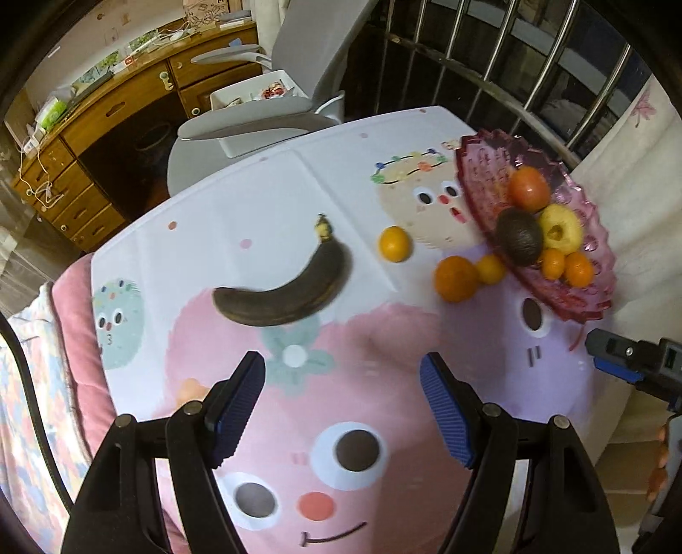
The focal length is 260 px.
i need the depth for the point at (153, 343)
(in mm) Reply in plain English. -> The range from the camera to the point at (153, 343) is 226 mm.
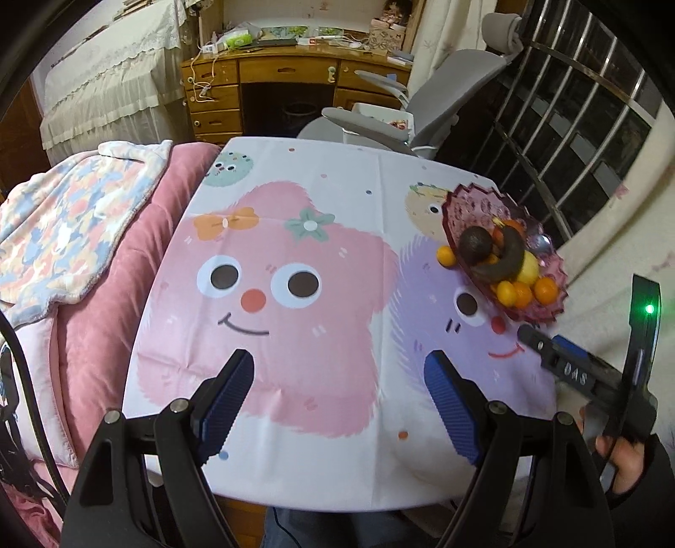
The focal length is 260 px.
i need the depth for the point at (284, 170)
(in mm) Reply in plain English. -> The range from the camera to the point at (284, 170) is 460 mm.
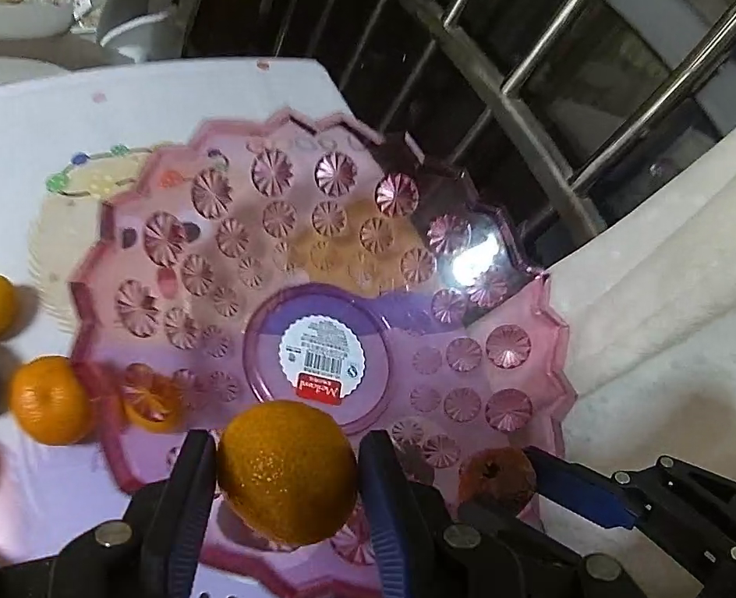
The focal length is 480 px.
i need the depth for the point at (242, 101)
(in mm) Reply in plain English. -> The range from the camera to the point at (242, 101) is 373 mm.
